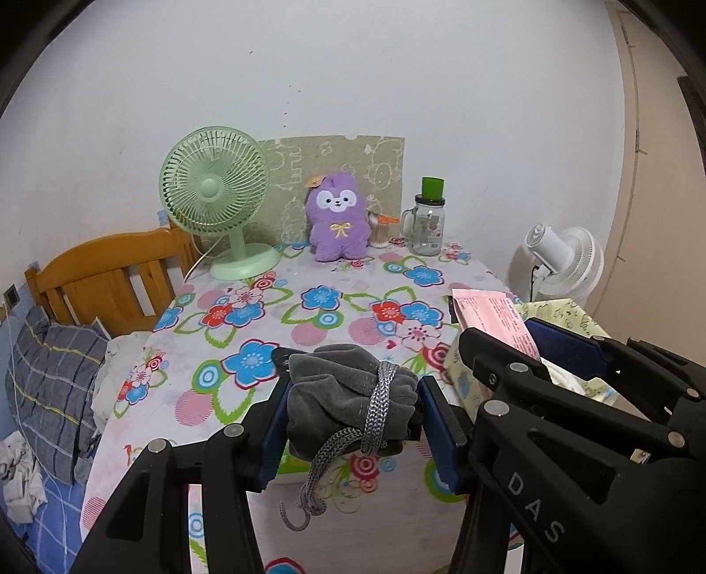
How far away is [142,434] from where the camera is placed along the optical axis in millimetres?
230

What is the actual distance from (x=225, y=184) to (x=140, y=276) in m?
0.52

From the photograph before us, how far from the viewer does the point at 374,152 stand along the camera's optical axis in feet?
1.99

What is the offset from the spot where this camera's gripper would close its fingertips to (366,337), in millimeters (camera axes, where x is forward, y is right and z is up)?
(261, 15, -7)

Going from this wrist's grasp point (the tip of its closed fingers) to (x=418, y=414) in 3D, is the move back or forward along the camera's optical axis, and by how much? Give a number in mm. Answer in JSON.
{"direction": "back", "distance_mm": 33}

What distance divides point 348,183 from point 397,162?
0.15 metres

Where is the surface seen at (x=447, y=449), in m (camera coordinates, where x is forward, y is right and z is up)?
(0.067, 0.026, -0.040)

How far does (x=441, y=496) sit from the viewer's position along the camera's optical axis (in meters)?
0.20

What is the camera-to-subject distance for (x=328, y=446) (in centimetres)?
9.0

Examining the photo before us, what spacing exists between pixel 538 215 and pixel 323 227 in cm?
75.6

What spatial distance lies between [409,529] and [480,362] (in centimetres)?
18.6

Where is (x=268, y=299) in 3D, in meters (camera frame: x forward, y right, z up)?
(0.477, -0.160, 0.017)

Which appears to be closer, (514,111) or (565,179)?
(514,111)

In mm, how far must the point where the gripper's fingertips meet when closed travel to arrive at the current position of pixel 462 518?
188

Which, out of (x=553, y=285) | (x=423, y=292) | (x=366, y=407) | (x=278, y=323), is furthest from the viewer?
(x=553, y=285)

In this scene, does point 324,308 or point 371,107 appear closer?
point 324,308

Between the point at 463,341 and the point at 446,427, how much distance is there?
5.8 cm

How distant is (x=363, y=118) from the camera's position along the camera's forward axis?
0.55 meters

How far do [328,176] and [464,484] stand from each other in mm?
671

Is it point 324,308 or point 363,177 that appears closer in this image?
point 324,308

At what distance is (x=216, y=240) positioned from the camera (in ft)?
2.18

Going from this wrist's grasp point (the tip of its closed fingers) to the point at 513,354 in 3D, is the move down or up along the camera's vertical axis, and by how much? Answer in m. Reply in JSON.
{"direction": "up", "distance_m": 0.017}

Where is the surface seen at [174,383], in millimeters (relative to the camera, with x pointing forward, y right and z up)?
(304, -249, -103)

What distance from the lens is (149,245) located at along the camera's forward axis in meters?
0.58

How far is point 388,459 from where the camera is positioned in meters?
0.24

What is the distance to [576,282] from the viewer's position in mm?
600

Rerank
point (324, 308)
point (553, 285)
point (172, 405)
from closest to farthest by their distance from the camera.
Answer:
1. point (172, 405)
2. point (324, 308)
3. point (553, 285)
